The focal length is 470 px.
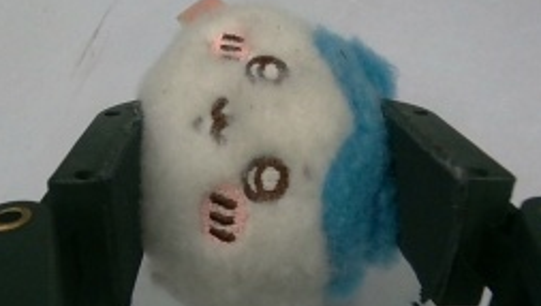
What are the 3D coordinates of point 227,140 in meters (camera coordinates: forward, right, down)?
(0.080, -0.008, -0.002)

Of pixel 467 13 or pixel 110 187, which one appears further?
pixel 467 13

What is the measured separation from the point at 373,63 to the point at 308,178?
0.035 metres

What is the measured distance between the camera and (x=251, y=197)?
78mm

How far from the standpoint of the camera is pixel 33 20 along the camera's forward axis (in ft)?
0.632

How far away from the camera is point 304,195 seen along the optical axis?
7.9 centimetres

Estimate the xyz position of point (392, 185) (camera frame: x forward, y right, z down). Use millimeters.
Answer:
(91, 23, 6)

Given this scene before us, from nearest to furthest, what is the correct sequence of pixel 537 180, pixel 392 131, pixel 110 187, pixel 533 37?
pixel 110 187, pixel 392 131, pixel 537 180, pixel 533 37

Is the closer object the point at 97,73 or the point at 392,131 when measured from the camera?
the point at 392,131

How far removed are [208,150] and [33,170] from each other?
0.107 meters

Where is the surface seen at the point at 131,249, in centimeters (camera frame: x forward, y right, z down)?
(8.1, -2.5, 1.7)

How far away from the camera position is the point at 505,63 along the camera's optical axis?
0.510 ft

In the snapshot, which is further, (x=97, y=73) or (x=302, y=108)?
(x=97, y=73)

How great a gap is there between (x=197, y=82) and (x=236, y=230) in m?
0.028

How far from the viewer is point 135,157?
0.276ft

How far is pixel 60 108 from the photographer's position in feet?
0.555

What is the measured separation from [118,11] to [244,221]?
0.468 ft

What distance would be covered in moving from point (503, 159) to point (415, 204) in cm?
6.9

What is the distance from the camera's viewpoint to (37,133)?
165 mm

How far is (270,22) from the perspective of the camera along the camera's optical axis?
92mm

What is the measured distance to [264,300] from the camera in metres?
0.083

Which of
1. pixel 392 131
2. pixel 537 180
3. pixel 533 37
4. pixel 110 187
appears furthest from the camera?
pixel 533 37
